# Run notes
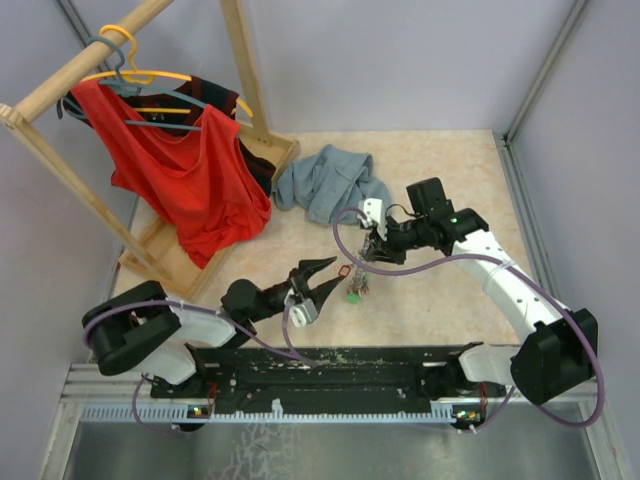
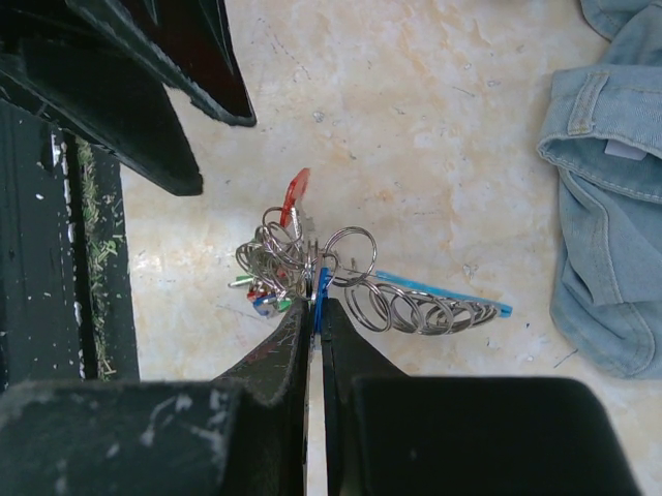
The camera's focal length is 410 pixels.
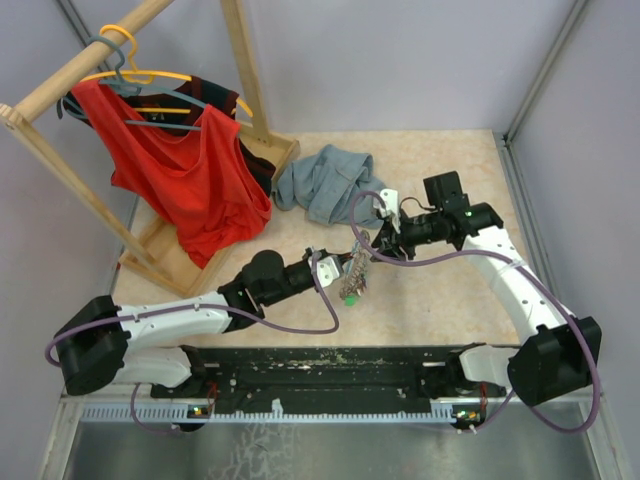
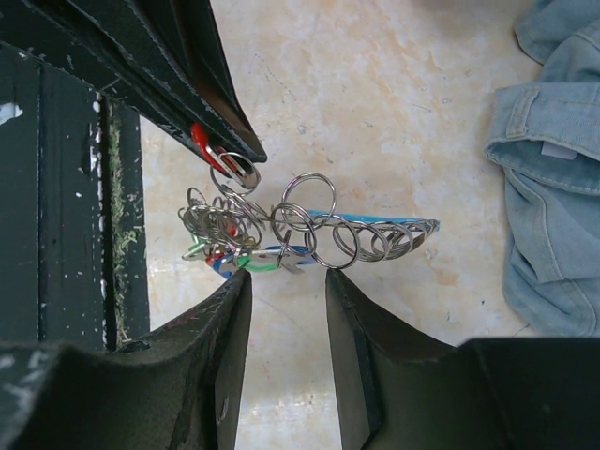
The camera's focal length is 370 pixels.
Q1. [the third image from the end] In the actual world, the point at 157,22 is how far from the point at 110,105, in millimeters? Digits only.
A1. 42

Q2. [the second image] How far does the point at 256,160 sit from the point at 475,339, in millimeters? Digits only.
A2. 223

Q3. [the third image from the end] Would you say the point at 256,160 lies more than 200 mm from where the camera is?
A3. Yes.

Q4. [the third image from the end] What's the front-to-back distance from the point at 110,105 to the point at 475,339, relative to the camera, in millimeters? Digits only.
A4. 173

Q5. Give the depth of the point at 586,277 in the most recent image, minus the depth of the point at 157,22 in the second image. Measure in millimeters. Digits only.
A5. 179

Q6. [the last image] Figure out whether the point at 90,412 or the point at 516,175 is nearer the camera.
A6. point at 90,412

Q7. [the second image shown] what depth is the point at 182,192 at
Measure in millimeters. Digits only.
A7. 148

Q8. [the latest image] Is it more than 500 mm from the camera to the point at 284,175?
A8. No.

